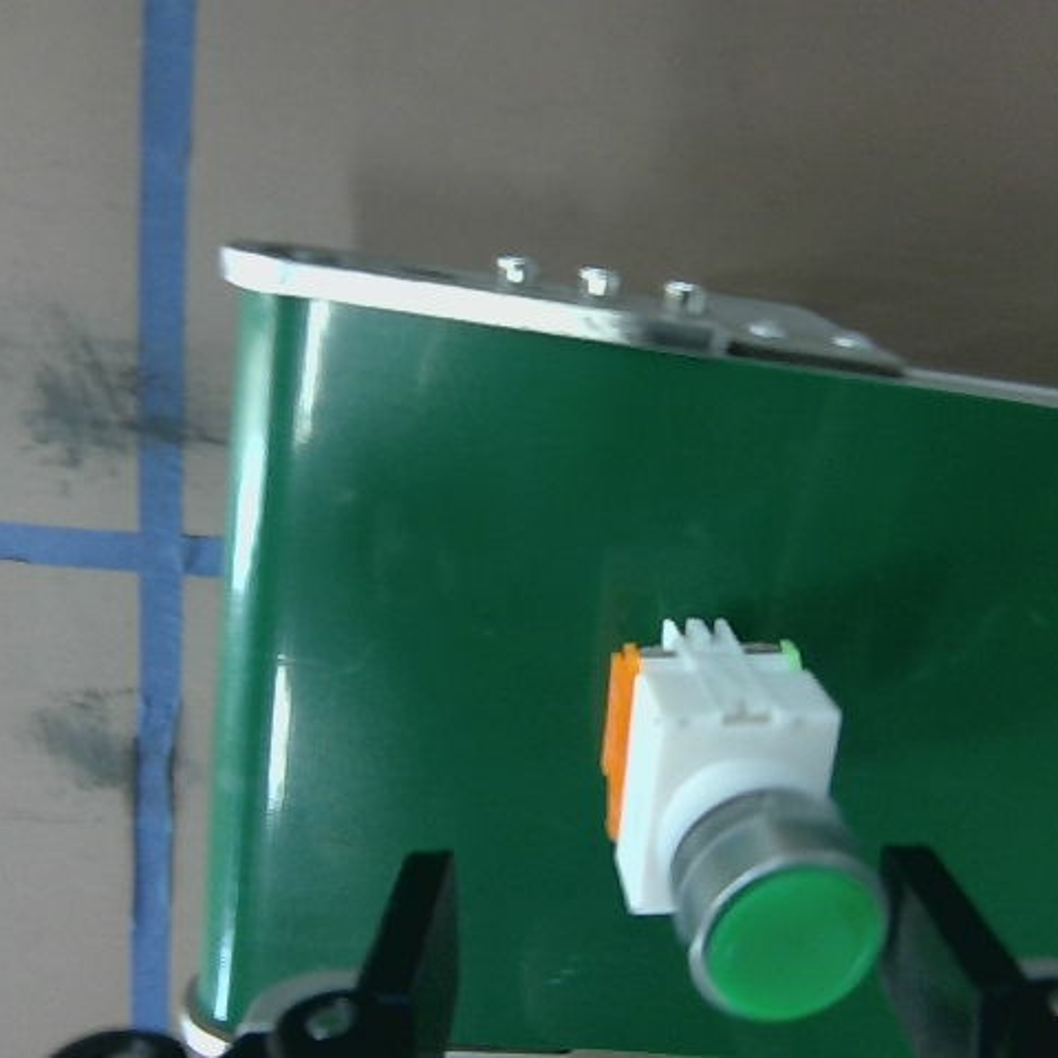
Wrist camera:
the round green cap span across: 0.027 meters
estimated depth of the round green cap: 0.148 meters
